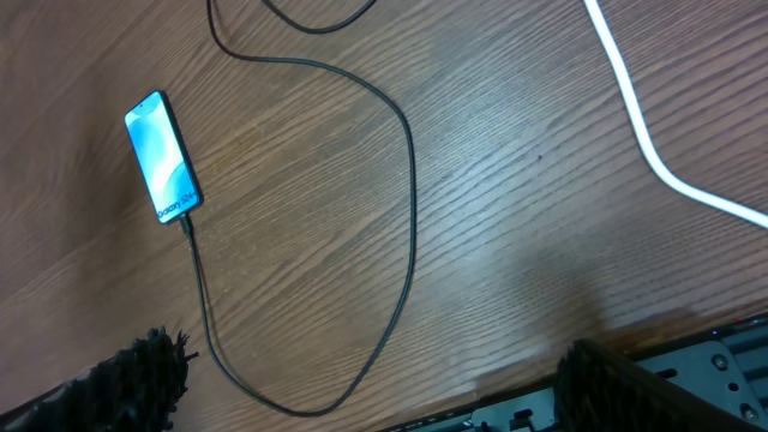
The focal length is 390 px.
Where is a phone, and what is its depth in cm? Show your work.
Location: (150, 121)
Opposite edges: (142, 101), (182, 213)
Size in pixels = √((182 − 142)² + (213 − 101)²) = 119 px
Actual size ≈ 15.6 cm
Distance from the camera = focal length × actual size / size in pixels = 390 × 15.6 / 119 = 51.1 cm
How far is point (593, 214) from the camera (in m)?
0.32
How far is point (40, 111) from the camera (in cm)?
58.6
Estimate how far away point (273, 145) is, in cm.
43.6
